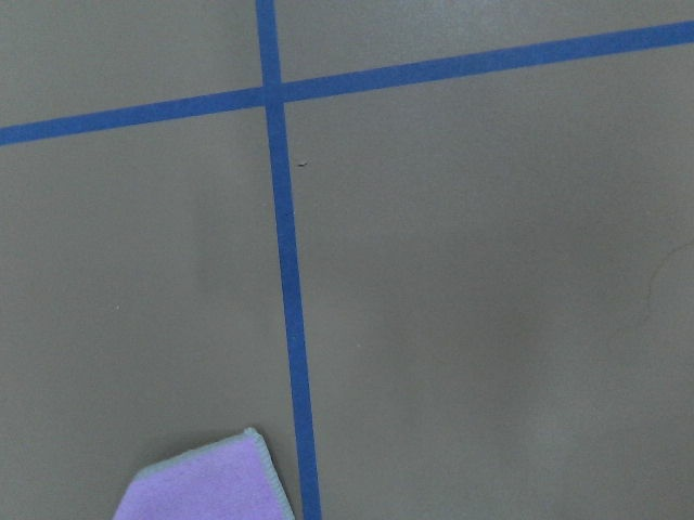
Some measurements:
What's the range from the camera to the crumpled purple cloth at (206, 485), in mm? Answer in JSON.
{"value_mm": 260}

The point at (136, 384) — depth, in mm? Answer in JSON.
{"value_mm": 281}

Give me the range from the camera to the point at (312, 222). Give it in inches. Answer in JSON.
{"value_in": 10.3}

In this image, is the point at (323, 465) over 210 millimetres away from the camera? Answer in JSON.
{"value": true}

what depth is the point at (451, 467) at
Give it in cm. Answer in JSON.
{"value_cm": 25.5}

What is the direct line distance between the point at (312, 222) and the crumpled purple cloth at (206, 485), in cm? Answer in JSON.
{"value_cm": 14.8}

